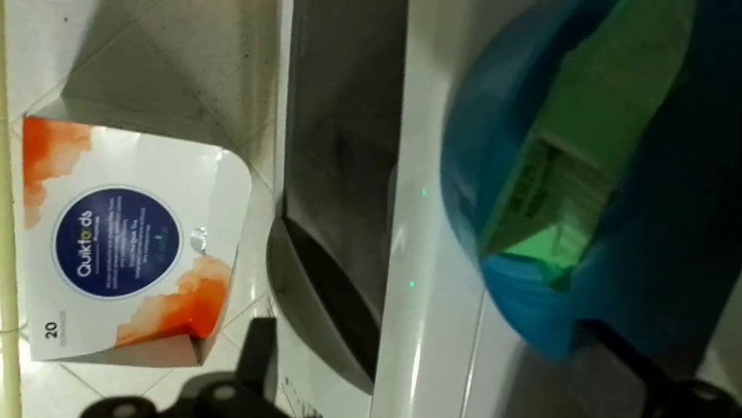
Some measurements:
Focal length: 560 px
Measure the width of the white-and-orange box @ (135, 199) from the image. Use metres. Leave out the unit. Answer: 0.109
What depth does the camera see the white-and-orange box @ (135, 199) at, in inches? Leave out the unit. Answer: 11.8
